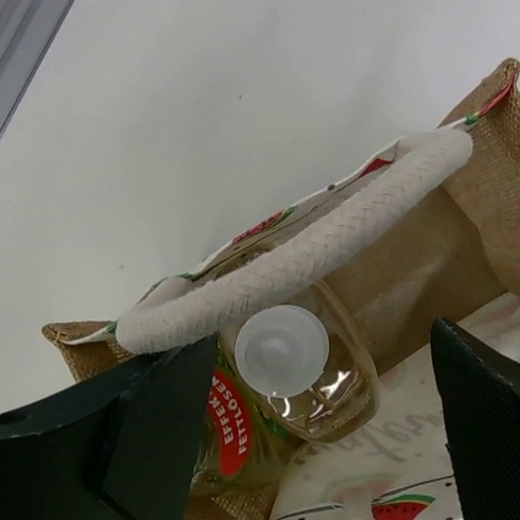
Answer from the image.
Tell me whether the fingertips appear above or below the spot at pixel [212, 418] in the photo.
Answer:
Above.
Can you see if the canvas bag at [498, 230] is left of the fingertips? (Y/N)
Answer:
N.
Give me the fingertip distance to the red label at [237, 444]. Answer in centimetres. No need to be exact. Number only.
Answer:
7
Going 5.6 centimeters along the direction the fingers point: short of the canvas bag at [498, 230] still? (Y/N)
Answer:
Y.
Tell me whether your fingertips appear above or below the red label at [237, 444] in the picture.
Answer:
Above.
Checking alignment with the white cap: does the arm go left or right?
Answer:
left
